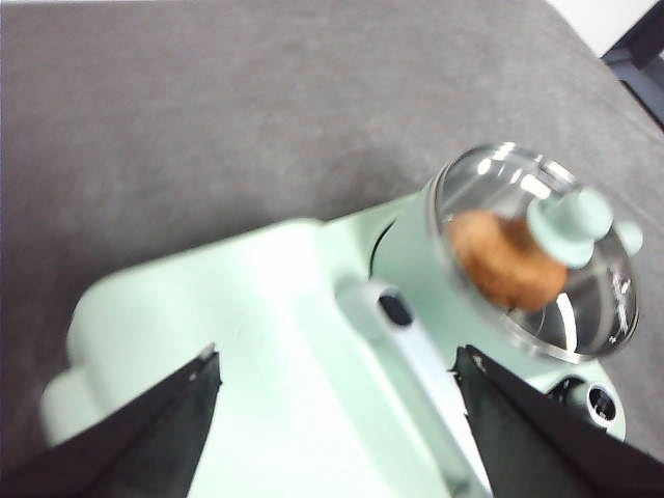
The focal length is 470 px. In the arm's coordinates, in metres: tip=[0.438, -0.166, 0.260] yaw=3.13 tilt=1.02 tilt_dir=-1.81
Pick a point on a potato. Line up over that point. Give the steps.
Potato: pixel (506, 258)
Spot straight below the gripper: (246, 468)
Error right in the picture ≈ 0.137 m
Error up in the picture ≈ 0.116 m
Picture right, in the arm's axes = (cos(yaw), sin(yaw)) = (cos(3.13), sin(3.13)) = (-1.000, 0.012)
Picture up, in the arm's axes = (-sin(yaw), cos(yaw)) = (-0.012, -1.000)
Move = error right × picture right + error up × picture up = 0.137 × (-1.000, 0.012) + 0.116 × (-0.012, -1.000) = (-0.138, -0.114) m
Goal = tip + move = (0.438, -0.166) + (-0.138, -0.114) = (0.300, -0.280) m
Length of the move = √((-0.138)² + (-0.114)²) = 0.179 m
Lined up before the move (within 0.02 m)? 0.179 ≥ 0.02, so no
